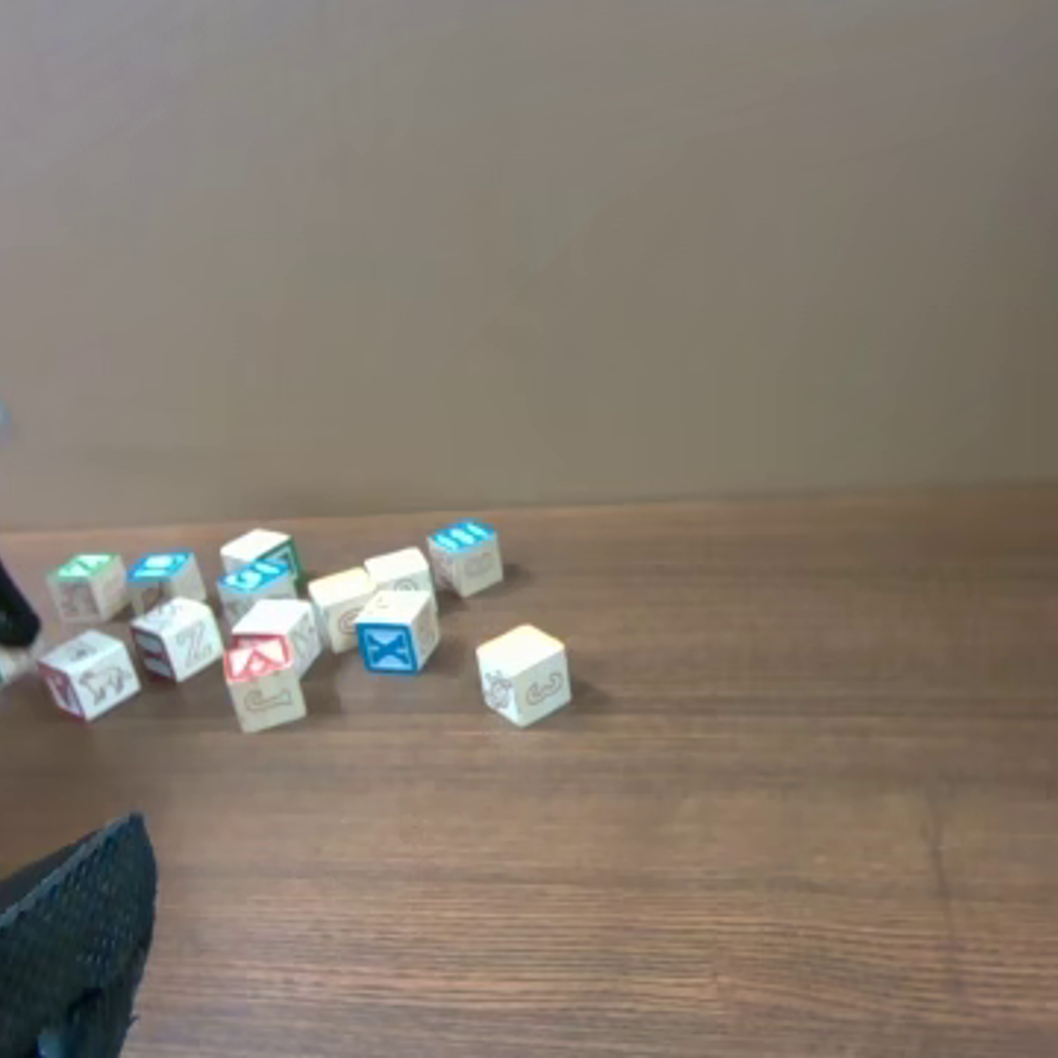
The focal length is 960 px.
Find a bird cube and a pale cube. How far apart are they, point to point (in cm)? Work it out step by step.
Bird cube: pixel (89, 677), depth ≈ 45.3 cm
Pale cube: pixel (89, 577), depth ≈ 53.8 cm
Gap in the image plane ≈ 6.4 cm
Depth gap = 53.8 − 45.3 = 8.5 cm
Straight-line distance = √(gap in the image plane² + depth gap²) = √(6.4² + 8.5²) = 10.6 cm
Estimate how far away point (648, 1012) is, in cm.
28.6
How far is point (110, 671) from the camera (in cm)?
46.1
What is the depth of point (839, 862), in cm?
33.2
